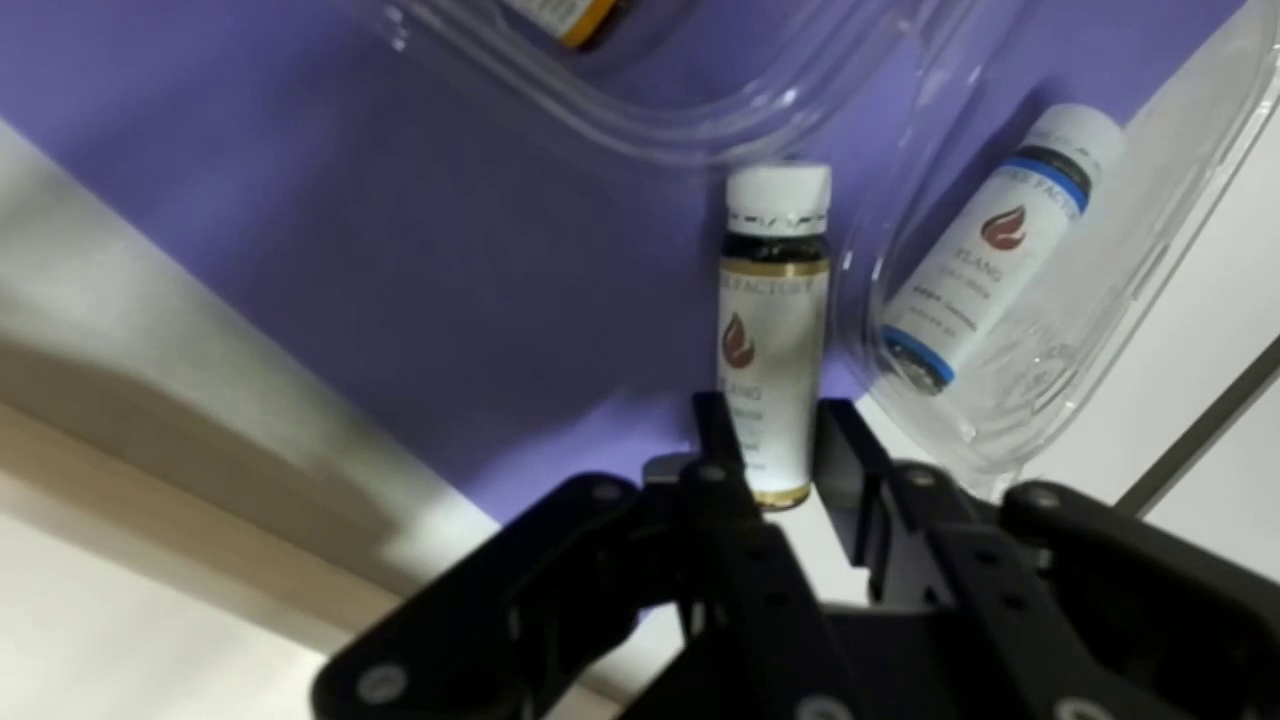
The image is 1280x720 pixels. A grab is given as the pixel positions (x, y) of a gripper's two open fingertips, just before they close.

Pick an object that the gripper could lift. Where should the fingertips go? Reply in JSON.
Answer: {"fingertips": [[911, 139], [1035, 297]]}

